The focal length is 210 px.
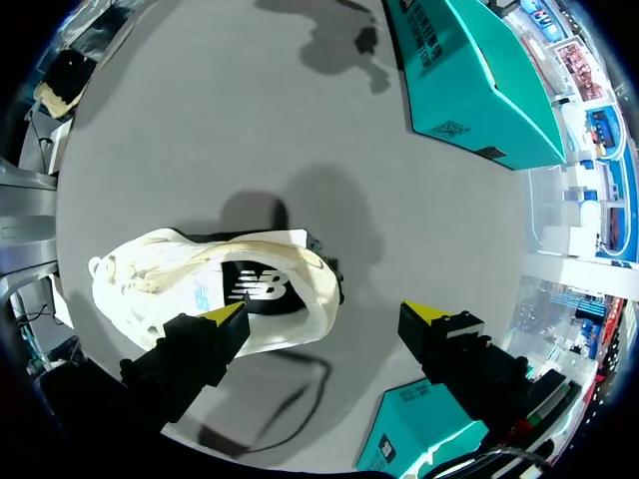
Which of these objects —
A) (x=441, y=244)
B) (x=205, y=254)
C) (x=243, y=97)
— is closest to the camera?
(x=205, y=254)

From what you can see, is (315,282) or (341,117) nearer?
(315,282)

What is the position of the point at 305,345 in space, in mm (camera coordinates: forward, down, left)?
(231, 141, 24)

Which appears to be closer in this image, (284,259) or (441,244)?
(284,259)

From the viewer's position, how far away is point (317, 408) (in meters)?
0.239

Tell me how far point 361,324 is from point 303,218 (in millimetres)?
150

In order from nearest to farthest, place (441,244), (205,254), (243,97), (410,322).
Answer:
(410,322), (205,254), (243,97), (441,244)

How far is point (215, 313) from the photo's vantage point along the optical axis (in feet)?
0.281

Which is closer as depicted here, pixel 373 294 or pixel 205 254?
pixel 205 254

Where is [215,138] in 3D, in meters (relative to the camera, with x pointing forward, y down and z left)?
(0.201, -0.104, 0.123)

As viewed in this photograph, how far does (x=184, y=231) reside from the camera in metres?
0.199

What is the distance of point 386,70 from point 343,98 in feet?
0.324

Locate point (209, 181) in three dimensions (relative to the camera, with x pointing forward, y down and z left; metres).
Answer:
(0.202, -0.053, 0.125)

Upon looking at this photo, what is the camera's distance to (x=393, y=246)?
9.74 inches

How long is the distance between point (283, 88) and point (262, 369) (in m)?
0.353

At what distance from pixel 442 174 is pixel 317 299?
253 mm

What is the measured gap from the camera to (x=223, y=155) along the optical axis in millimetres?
204

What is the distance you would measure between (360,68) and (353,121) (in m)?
0.095

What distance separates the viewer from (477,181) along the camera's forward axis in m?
0.276

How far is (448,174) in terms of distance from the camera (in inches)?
10.31

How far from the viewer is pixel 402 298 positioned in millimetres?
254

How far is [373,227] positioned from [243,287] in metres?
0.156

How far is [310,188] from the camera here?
8.85 inches
